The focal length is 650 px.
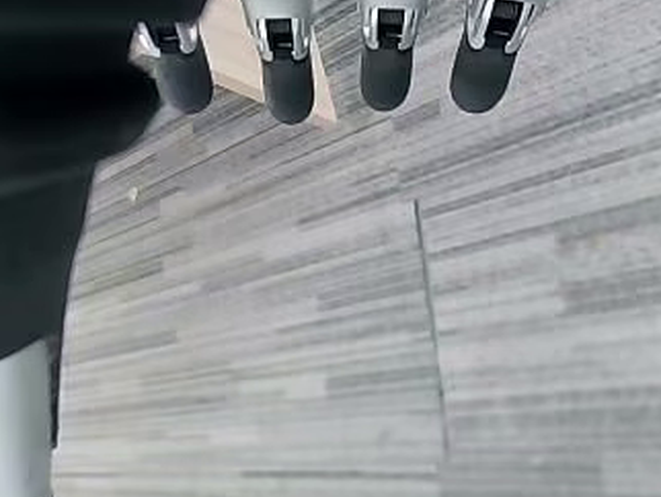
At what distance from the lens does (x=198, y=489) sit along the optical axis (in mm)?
975

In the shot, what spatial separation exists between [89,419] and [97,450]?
6.0cm

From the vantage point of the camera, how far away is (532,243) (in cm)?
70.1

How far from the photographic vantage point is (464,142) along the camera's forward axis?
2.474 feet

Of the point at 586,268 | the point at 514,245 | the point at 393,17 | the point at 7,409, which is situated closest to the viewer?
the point at 7,409

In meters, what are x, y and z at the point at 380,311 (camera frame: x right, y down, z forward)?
(0.060, 0.077, 0.806)

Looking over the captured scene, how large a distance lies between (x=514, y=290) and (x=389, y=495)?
0.284 metres

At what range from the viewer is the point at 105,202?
1.207m

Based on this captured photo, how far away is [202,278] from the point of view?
101.3cm

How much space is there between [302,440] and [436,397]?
0.209 meters

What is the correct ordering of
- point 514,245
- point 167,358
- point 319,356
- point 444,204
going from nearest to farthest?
1. point 514,245
2. point 444,204
3. point 319,356
4. point 167,358

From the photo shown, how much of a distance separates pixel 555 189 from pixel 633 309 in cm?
13.7

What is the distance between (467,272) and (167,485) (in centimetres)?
60.9

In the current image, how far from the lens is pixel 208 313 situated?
99.9cm

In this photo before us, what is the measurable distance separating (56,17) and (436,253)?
0.722 m

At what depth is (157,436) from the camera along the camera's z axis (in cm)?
104.5

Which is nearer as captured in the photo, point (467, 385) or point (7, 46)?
point (7, 46)

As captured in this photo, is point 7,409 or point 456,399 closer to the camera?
point 7,409

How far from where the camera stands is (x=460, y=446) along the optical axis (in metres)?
0.729

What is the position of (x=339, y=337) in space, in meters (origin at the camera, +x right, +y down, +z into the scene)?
(0.011, 0.115, 0.841)

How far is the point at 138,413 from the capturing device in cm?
108.4

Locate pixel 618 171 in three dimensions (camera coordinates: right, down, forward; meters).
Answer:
(0.273, -0.074, 0.656)

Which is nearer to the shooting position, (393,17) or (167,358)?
(393,17)
